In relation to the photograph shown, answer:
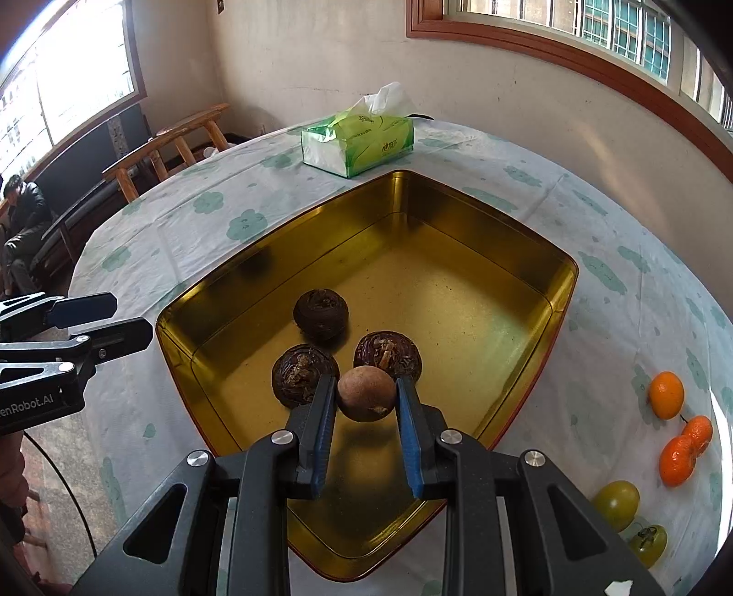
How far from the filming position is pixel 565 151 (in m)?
0.474

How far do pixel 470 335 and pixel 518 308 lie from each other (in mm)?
51

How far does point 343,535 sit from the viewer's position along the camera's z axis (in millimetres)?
113

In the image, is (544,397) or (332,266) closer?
(544,397)

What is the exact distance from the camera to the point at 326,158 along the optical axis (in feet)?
1.032

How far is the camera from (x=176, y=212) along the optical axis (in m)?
0.302

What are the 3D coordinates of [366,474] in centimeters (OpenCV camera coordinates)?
(0.1, 8.7, 13.4)

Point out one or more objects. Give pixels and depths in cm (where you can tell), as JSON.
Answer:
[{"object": "person", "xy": [23, 216]}, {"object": "light brown round fruit", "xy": [367, 393], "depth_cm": 10.2}, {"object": "gold-lined tin tray", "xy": [458, 216], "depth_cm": 21.7}]

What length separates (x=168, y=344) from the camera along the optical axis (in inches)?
5.48

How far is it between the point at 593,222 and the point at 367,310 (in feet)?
1.129

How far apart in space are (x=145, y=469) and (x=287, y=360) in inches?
5.28

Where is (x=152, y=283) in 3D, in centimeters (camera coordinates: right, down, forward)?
(-21.2, -2.8, 22.4)

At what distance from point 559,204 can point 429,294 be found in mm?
272

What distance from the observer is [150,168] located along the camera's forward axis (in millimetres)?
1260

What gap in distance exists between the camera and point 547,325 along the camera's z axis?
17.8cm

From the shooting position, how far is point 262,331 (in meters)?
0.189

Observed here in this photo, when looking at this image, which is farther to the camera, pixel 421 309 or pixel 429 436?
pixel 421 309

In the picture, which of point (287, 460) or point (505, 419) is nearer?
point (287, 460)
